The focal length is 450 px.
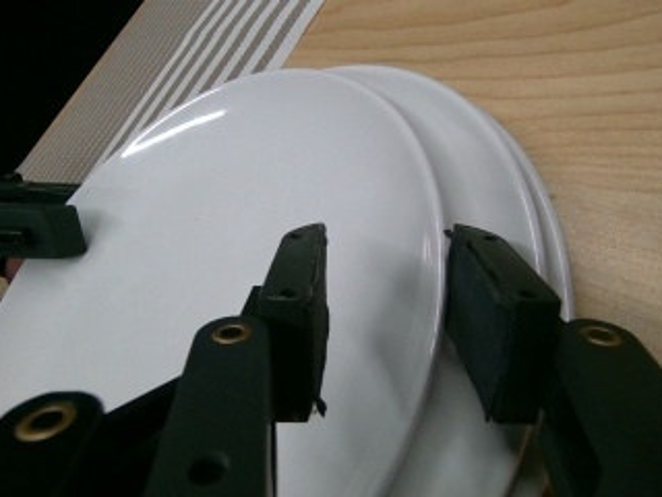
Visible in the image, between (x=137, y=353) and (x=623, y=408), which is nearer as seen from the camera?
(x=623, y=408)

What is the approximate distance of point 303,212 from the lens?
0.168 metres

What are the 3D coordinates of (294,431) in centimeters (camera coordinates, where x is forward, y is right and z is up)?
(11.1, -0.9, -4.5)

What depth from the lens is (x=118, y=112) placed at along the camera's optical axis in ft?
1.187

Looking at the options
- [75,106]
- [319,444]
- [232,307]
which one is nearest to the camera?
[319,444]

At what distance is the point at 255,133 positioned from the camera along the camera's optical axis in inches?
7.34

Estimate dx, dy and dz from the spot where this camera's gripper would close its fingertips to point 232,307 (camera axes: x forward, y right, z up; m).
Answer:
(0.058, -0.050, -0.014)

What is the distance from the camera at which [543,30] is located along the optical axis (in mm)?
158

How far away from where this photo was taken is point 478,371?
0.266 ft

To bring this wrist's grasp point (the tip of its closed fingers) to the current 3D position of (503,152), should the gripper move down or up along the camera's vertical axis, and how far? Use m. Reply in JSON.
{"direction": "up", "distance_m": 0.034}

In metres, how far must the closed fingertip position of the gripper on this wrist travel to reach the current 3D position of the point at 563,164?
0.067

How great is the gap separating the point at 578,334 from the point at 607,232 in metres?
0.058

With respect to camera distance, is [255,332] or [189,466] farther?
[255,332]

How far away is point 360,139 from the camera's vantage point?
14.6 centimetres

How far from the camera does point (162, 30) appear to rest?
1.323ft

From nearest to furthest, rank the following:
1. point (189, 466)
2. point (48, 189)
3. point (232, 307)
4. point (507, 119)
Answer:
point (189, 466), point (507, 119), point (232, 307), point (48, 189)

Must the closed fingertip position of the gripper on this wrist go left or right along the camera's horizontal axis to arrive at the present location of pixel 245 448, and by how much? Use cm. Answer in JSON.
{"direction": "left", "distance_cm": 2.3}

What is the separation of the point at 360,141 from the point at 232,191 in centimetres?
6.8

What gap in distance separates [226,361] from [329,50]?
0.667 ft

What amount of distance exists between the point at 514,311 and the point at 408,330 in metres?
0.035

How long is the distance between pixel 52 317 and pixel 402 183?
6.60 inches

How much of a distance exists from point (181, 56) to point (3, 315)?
0.226 metres

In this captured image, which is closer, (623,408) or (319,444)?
(623,408)

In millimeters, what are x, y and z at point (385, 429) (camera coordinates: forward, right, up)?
(92, 11, -37)

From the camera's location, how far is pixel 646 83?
12.6 cm

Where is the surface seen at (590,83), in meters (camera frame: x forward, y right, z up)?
(0.137, 0.081, 0.052)

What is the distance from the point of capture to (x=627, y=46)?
0.135 meters
